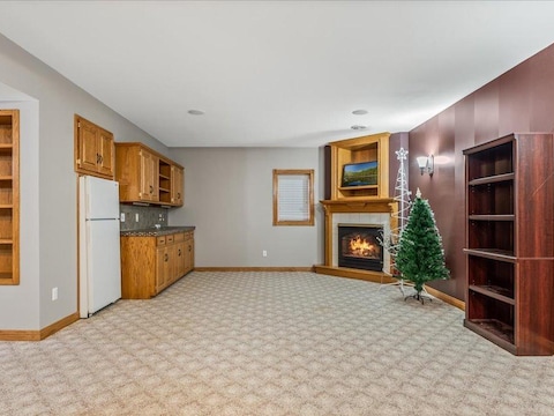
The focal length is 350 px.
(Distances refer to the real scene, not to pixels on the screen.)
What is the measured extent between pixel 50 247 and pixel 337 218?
508cm

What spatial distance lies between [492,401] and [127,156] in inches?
196

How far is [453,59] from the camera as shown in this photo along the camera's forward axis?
332 cm

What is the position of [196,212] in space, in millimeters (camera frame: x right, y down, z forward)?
(-1782, 87, 7625)

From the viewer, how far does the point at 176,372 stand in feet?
8.79

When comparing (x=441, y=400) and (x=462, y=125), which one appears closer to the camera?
(x=441, y=400)

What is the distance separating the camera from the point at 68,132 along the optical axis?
12.5ft

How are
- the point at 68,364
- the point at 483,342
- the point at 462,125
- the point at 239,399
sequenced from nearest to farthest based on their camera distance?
1. the point at 239,399
2. the point at 68,364
3. the point at 483,342
4. the point at 462,125

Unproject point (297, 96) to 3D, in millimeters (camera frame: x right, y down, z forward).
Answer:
(248, -1387, 4306)

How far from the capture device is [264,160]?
7.61m

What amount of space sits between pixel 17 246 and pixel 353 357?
3.33 m

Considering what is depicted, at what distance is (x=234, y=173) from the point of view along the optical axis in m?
7.61

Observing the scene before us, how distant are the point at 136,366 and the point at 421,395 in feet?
7.08

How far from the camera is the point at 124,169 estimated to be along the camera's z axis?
5.05 metres

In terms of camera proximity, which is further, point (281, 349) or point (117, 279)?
point (117, 279)

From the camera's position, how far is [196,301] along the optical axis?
4900mm

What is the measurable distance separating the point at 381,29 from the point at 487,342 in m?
3.00

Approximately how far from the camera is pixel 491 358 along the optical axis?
2.98 m

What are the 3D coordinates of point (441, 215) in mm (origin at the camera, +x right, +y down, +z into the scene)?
(2379, 107, 5058)

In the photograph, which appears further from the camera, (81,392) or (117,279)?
(117,279)

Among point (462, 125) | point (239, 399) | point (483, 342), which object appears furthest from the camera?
point (462, 125)

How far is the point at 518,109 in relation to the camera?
3.47m

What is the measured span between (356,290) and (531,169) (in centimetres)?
318
